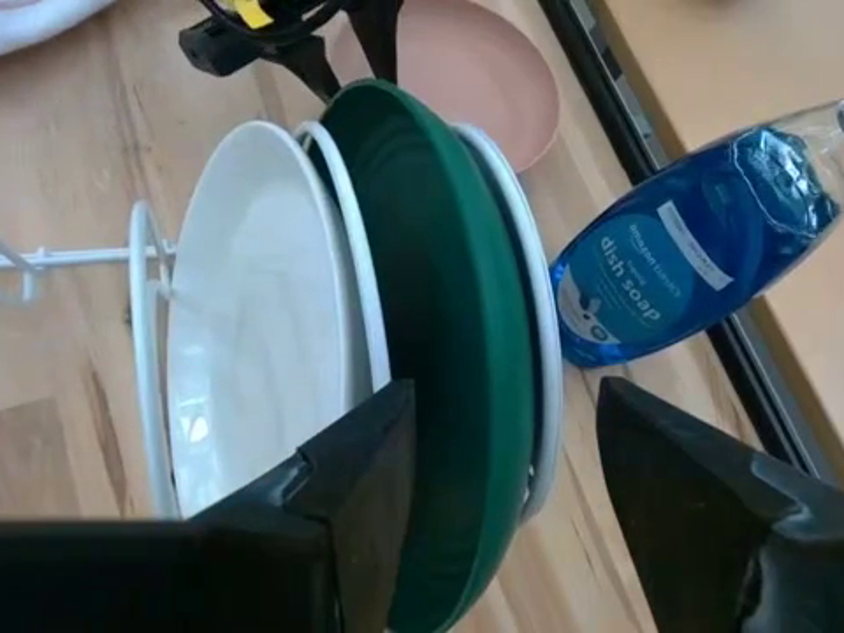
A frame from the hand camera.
(1) Camera view: the dish soap bottle at pixel x=721, y=247 left or right of the gripper?
Solution: That's right.
(2) how much further does the gripper need to advance to be level with the dish soap bottle at pixel x=721, y=247
Report lengths in inches.
Solution: Roughly 8.1 inches ahead of the tips.
